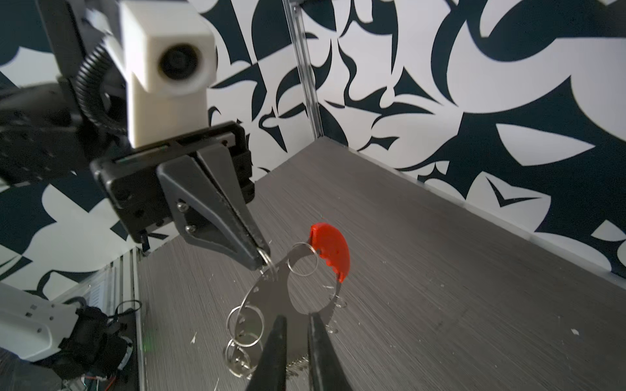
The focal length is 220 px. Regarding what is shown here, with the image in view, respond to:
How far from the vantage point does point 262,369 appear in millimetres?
64

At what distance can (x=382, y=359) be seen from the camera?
345mm

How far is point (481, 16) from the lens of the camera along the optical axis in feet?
1.10

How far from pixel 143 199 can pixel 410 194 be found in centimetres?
55.5

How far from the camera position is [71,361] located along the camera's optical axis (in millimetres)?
363

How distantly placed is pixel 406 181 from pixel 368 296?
12.15 inches

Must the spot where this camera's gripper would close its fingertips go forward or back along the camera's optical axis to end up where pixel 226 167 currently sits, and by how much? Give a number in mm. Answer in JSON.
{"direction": "forward", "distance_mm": 52}

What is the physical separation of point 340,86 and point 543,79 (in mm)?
441

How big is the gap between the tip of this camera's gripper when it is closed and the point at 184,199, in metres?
0.09

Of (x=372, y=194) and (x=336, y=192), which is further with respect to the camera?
(x=336, y=192)

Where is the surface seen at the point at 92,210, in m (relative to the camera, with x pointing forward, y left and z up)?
(0.583, 0.550, -0.029)

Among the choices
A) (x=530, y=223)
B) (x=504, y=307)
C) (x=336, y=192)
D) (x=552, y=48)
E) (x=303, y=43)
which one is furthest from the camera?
(x=303, y=43)

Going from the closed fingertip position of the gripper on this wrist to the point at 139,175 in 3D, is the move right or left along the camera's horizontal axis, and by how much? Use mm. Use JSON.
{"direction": "left", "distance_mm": 92}

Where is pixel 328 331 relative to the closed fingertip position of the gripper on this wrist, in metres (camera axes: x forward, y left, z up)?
(0.291, -0.054, -0.170)

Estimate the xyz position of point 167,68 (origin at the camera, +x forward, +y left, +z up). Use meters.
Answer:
(0.103, 0.062, 0.057)

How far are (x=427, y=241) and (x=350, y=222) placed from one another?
16.5 centimetres

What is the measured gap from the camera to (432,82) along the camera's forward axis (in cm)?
44.1

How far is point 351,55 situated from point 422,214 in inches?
16.31

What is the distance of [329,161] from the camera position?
715mm

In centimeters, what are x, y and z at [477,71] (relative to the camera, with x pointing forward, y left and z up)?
(37.5, -30.7, 20.4)

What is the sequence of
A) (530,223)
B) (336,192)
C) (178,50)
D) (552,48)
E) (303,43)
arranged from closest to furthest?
(178,50) → (552,48) → (530,223) → (336,192) → (303,43)

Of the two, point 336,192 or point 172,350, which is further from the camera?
point 336,192

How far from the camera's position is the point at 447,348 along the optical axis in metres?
0.33

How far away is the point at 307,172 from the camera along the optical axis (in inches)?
27.90

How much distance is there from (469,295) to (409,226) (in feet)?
0.51

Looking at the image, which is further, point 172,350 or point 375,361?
point 172,350

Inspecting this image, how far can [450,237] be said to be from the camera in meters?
0.45
